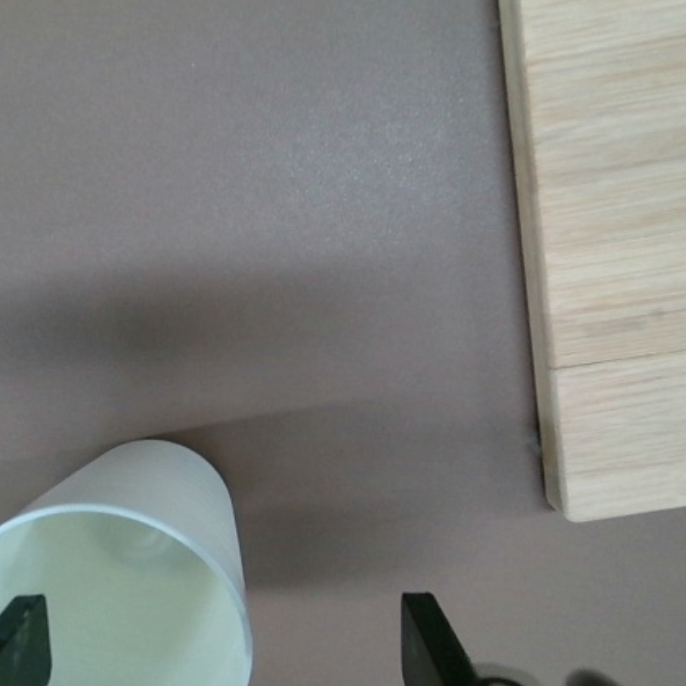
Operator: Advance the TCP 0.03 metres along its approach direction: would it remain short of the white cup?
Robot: yes
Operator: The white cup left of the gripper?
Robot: yes
